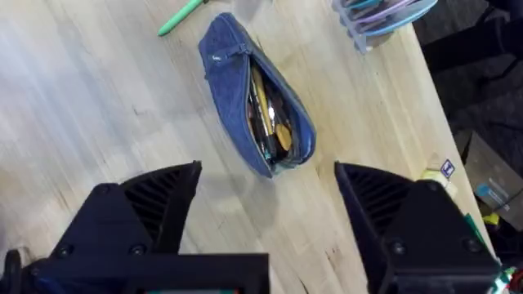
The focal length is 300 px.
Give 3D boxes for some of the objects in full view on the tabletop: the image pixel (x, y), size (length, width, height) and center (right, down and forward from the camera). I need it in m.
blue pencil case: [266, 122]; [0.227, 0.091, 0.099]; [-0.013, -0.064, 0.413] m

